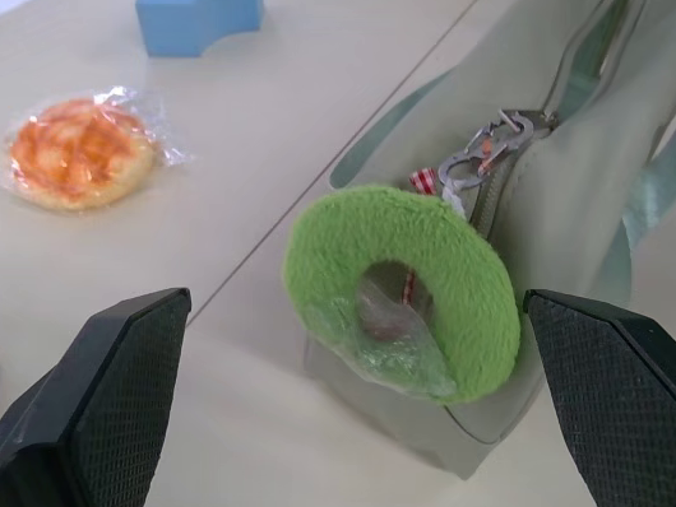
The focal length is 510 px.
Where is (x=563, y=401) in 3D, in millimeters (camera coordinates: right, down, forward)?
(40, 26, 89)

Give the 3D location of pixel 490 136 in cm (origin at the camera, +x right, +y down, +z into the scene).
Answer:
(4.3, -3.3, 14.7)

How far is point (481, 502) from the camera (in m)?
0.224

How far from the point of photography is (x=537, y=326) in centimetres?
10.2

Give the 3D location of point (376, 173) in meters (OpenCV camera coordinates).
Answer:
(0.012, -0.024, 0.154)

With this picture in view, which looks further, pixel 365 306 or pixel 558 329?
pixel 365 306

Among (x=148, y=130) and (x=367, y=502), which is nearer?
(x=367, y=502)

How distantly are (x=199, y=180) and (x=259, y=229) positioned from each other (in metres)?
0.064

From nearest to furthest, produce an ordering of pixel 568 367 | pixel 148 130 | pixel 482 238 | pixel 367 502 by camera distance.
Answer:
pixel 568 367 < pixel 482 238 < pixel 367 502 < pixel 148 130

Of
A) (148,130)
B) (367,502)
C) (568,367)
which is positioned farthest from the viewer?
(148,130)

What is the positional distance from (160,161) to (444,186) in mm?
275

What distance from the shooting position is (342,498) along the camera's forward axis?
224 millimetres

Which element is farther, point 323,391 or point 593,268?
point 323,391

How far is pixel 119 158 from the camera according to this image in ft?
1.073

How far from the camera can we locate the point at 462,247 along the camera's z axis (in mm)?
129

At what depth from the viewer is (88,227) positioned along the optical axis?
1.050ft

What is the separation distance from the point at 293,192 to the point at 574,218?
23.2cm

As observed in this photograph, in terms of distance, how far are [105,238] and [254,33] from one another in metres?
0.262

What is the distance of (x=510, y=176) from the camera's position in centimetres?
14.0

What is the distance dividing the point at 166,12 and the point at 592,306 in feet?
1.410

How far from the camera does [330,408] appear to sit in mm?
252

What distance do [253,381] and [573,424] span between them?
197 millimetres

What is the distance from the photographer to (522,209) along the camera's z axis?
0.139m
